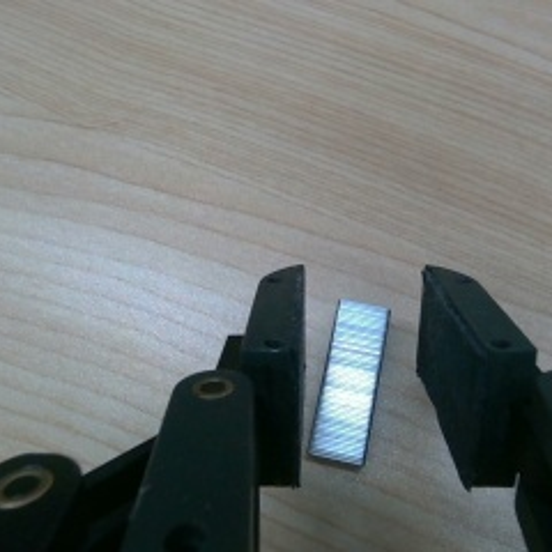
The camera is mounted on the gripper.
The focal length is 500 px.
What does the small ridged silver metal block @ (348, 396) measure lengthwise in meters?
0.035 m.
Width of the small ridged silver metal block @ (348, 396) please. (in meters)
0.012 m.
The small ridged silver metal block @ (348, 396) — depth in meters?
0.110 m.
